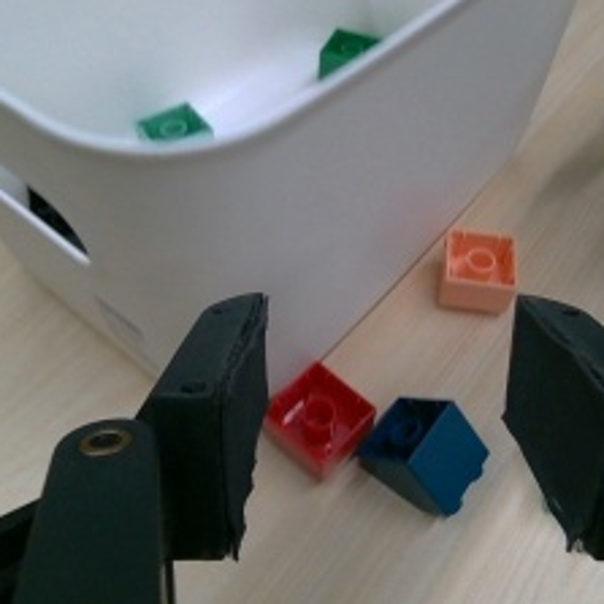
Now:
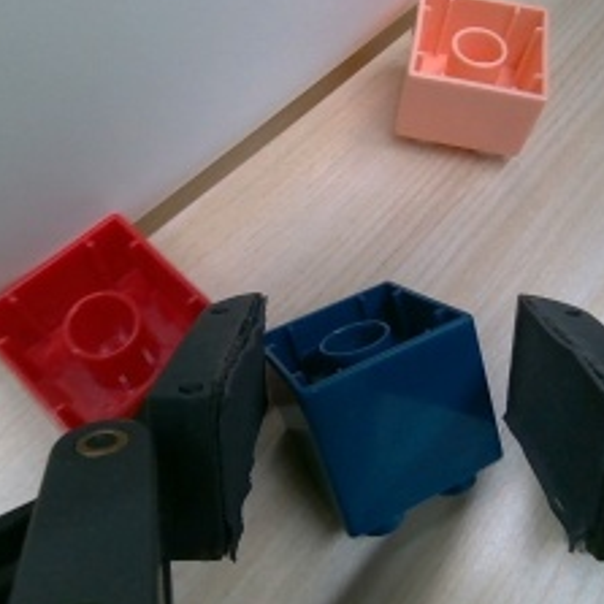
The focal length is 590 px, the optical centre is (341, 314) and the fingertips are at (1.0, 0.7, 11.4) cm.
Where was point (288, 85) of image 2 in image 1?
[385, 285]
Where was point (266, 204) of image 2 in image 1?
[376, 345]
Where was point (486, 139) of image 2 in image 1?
[487, 304]
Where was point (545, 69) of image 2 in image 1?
[515, 270]
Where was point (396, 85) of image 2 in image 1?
[436, 274]
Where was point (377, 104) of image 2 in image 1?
[427, 285]
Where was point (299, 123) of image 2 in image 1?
[386, 299]
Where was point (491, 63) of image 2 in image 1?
[487, 269]
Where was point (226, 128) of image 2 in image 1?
[359, 311]
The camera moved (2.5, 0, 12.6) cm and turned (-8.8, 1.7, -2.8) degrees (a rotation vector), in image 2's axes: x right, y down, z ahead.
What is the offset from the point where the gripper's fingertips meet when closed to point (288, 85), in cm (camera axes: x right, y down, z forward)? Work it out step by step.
In image 1: (385, 285)
Lens distortion: small
With the camera's turn undone = (385, 285) rotated by (8.8, -1.7, 2.8) degrees = (372, 195)
Disparity in y = 195 - 85 = 110 px
Pixels from centre = 195 - 314 = -119 px
Depth = (focal length · move down - pixels from centre · move ahead) / disparity = (590 · 0 - (-119) · 12.6) / 110 = (0 - (-1499.4)) / 110 = 1499.4 / 110 = 13.6 cm
Right of the camera = (x - centre x) · depth / focal length = (288 - 341) · 13.6 / 590 = -1.2 cm
Down from the camera = (y - centre y) · depth / focal length = (85 - 314) · 13.6 / 590 = -5.3 cm
From the fingertips = (right, down, depth) - fingertips = (-1.2, -5.3, 13.6) - (1.0, 0.7, 11.4) = (-2.2, -6.0, 2.2) cm
Between the fingers? no
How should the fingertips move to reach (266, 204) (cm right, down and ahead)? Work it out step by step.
In image 1: (376, 345)
Lens distortion: small
With the camera's turn undone = (376, 345) rotated by (8.8, -1.7, 2.8) degrees = (359, 255)
Disparity in x = 359 - 266 = 93 px
Pixels from centre = 359 - 341 = 18 px
Depth = (focal length · move right - pixels from centre · move ahead) / disparity = (590 · 2.5 - 18 · 12.6) / 93 = (1475 - 226.8) / 93 = 1248.2 / 93 = 13.4 cm
Right of the camera = (x - centre x) · depth / focal length = (266 - 341) · 13.4 / 590 = -1.7 cm
Down from the camera = (y - centre y) · depth / focal length = (204 - 314) · 13.4 / 590 = -2.5 cm
From the fingertips = (right, down, depth) - fingertips = (-1.7, -2.5, 13.4) - (1.0, 0.7, 11.4) = (-2.7, -3.2, 2.0) cm
Between the fingers? no
